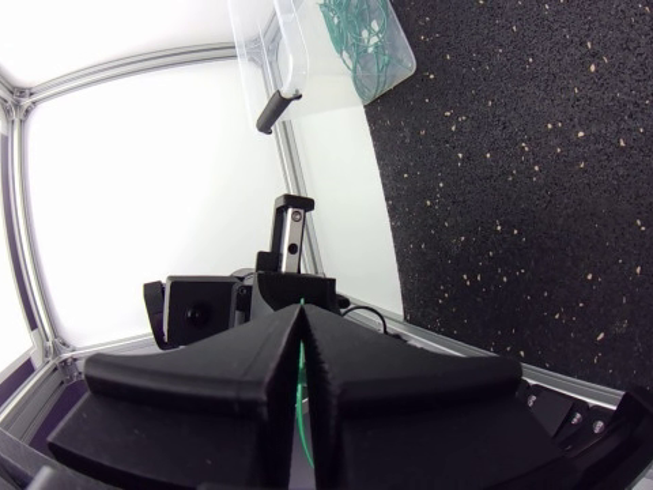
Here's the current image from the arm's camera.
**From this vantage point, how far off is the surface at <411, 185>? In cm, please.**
40.9 cm.

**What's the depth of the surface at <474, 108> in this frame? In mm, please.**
277 mm.

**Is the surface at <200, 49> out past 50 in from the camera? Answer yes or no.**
No.

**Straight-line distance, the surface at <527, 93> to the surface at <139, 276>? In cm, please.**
81.8 cm.

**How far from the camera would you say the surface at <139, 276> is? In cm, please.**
66.3 cm.

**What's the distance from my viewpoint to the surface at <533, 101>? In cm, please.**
21.2 cm.

